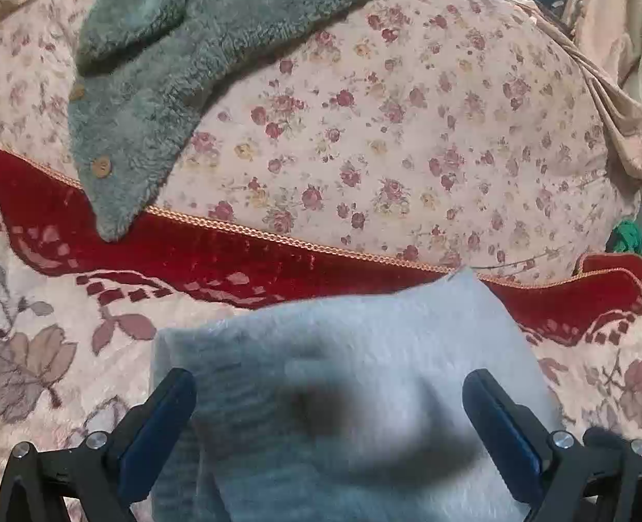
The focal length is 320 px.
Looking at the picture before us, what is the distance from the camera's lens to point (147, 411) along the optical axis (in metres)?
0.077

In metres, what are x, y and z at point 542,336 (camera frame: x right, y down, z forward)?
(0.370, 0.121, 0.426)

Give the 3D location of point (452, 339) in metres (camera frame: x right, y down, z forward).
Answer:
(0.085, 0.051, 0.190)

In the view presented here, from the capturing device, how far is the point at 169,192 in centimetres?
36.6

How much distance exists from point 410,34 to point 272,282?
41.2cm

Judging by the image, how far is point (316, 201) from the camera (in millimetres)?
404

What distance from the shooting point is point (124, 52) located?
280 millimetres

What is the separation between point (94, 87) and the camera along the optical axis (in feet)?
0.984

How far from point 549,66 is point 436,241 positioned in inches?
17.73

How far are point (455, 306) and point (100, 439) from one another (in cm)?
22.5

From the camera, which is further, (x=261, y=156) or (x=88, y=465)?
(x=261, y=156)

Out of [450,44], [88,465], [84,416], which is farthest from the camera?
[450,44]

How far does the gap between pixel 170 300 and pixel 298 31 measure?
0.366m

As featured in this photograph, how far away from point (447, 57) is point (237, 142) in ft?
1.122

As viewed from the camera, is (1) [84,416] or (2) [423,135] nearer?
(1) [84,416]

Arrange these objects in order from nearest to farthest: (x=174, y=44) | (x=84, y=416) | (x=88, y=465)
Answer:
(x=88, y=465), (x=84, y=416), (x=174, y=44)

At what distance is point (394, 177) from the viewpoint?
16.65 inches

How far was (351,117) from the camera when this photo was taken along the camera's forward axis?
0.400m

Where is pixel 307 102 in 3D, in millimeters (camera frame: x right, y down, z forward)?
(-19, -213, 390)

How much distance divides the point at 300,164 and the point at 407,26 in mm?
276

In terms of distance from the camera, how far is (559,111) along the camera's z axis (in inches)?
17.54

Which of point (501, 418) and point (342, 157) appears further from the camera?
point (342, 157)

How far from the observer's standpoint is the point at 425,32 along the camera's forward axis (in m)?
0.374
